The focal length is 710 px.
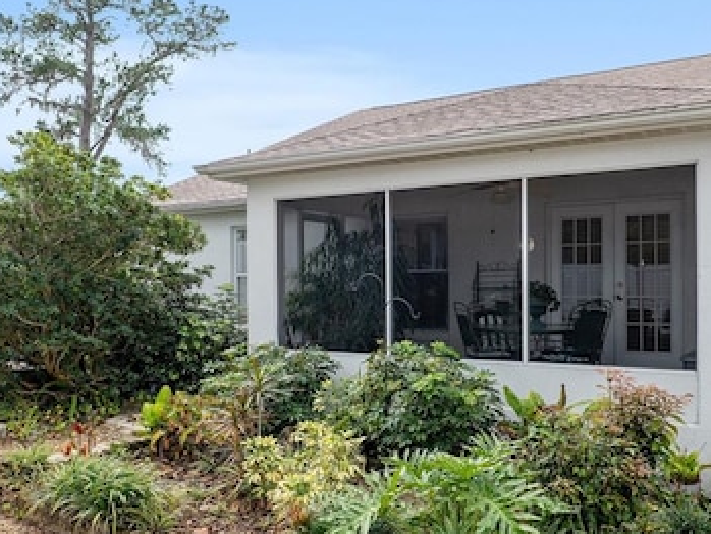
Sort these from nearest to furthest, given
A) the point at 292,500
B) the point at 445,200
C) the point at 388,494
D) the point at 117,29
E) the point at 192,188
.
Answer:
the point at 388,494 < the point at 292,500 < the point at 445,200 < the point at 192,188 < the point at 117,29

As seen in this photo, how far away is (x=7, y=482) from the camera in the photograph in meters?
5.91

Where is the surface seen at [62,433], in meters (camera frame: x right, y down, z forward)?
(-3.24, 1.84, 7.86)

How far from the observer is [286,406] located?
23.3ft

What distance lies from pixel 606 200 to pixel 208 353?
230 inches

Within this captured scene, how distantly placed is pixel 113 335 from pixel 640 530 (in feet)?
21.9

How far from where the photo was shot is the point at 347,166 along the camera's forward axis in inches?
305

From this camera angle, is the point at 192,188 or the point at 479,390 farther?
the point at 192,188

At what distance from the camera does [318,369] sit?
7654 mm

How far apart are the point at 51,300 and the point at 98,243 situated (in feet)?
2.87

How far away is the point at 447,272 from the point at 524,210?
4332 millimetres

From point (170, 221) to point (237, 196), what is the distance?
2.95 meters

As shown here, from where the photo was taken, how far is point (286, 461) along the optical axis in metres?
5.22

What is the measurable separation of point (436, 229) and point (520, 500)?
7707 mm

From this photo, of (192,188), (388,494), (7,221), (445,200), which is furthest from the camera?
(192,188)

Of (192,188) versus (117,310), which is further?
(192,188)

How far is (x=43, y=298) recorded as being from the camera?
28.2ft

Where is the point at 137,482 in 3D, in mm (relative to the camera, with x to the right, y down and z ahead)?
(-1607, 1588, 5227)

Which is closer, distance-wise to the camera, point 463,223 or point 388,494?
point 388,494

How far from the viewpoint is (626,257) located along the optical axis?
9.88 m

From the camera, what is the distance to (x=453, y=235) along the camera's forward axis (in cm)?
1092

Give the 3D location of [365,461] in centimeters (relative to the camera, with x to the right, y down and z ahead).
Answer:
(9, 163, 593)

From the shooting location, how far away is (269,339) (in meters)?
8.41
